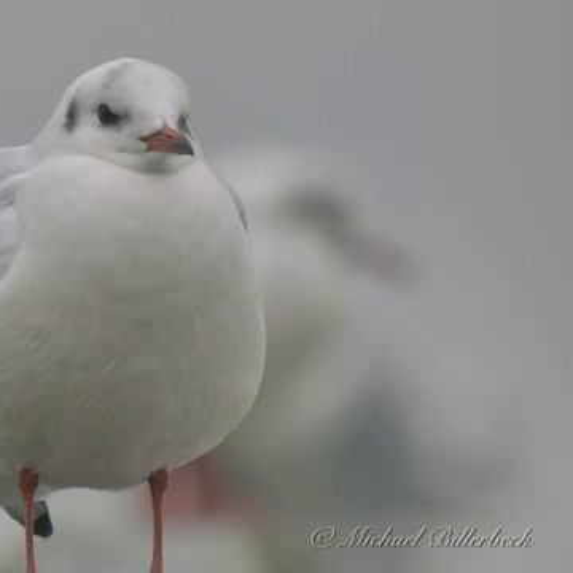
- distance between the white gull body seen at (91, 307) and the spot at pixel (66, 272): 0.018 metres
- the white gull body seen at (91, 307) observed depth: 1.056 metres
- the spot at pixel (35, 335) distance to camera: 1.072 metres
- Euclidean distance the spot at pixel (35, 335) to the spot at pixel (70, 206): 0.056 metres
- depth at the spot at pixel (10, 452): 1.131 metres
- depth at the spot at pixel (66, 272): 1.057 metres
